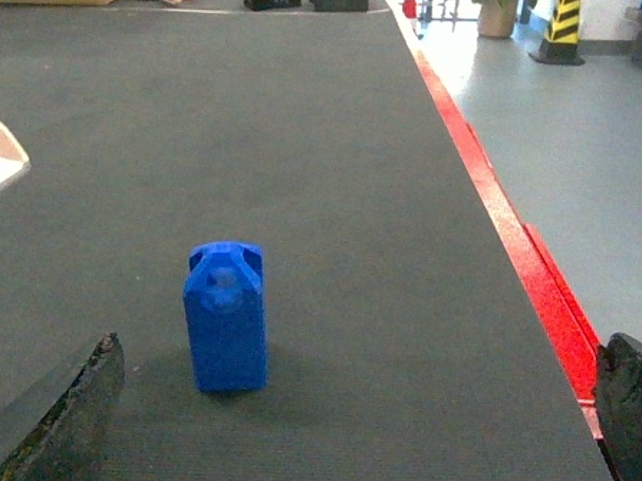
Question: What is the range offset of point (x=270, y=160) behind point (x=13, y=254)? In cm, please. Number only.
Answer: 18.6

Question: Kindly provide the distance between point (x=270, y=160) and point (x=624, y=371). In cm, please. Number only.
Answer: 60.1

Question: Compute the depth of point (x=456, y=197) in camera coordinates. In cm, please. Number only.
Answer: 60.5

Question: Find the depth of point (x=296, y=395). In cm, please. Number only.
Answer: 36.4

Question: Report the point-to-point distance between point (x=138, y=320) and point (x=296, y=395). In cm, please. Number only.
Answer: 13.6

